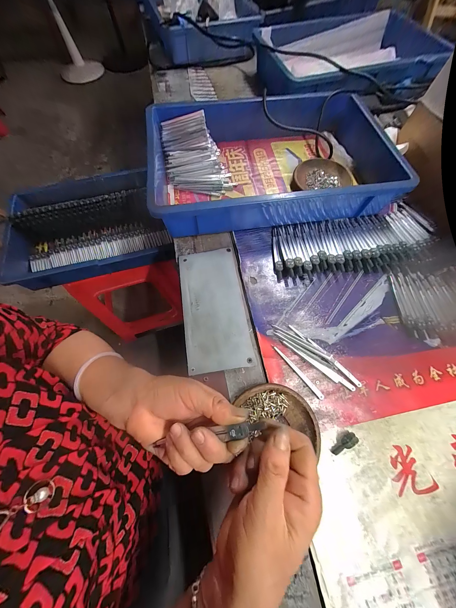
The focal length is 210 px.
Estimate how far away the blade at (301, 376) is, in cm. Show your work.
Opposite edges: (274, 345), (323, 399)
Physical size ~ 10.3 cm
Apparent size = sqrt((323 - 274)**2 + (399 - 345)**2) = 73 px
Depth = focal length * physical size / apparent size = 210 * 10.3 / 73 = 29.6 cm
